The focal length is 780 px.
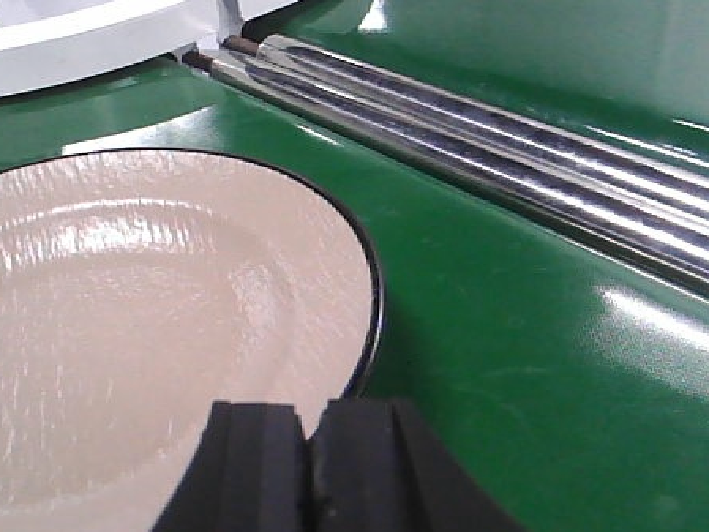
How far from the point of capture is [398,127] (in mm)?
469

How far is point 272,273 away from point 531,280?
0.110m

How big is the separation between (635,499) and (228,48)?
448 millimetres

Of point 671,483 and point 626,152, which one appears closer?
point 671,483

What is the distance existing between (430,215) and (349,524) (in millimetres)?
294

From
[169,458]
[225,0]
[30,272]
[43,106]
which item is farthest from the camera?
[225,0]

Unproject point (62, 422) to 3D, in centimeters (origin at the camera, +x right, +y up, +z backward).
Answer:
(-9.7, -5.2, -25.8)

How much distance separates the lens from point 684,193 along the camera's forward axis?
0.381 meters

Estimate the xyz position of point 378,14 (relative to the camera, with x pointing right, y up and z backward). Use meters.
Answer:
(0.018, 0.196, -0.611)

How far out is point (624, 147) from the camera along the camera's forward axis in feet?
1.394

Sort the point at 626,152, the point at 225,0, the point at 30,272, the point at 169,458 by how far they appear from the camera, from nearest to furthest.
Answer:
1. the point at 169,458
2. the point at 30,272
3. the point at 626,152
4. the point at 225,0

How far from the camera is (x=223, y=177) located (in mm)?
329

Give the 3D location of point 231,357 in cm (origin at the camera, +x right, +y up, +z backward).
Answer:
(-4.4, -3.3, -27.7)

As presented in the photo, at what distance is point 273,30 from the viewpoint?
60.6cm

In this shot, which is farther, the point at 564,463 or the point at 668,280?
the point at 668,280

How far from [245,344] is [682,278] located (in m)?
0.179

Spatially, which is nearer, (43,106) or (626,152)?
(626,152)

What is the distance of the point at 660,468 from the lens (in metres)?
0.253

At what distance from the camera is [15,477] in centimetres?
24.0

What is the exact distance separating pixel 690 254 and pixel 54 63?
15.85 inches

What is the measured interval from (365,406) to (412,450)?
1.3cm

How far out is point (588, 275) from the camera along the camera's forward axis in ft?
1.084

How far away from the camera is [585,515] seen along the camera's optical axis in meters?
0.241
